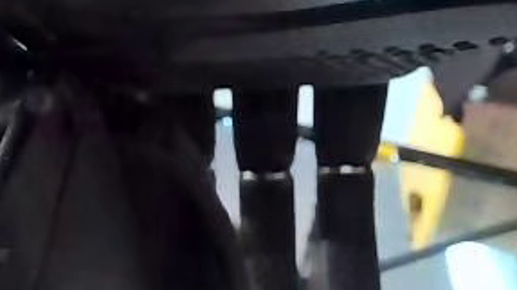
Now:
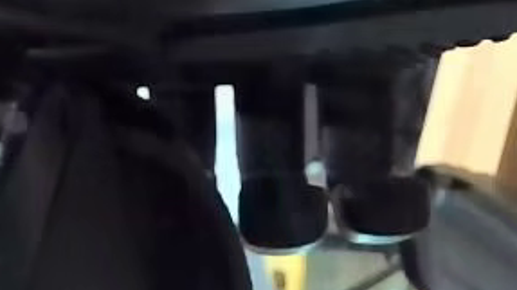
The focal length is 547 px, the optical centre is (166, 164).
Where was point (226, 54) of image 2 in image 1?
on the gripper
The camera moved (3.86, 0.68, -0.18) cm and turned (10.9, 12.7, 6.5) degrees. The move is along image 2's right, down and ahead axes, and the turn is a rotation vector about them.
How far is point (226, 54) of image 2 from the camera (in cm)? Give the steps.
Match in image 1: it moves with the camera, so can't triangulate
Depth by eye ≈ 7.0 cm
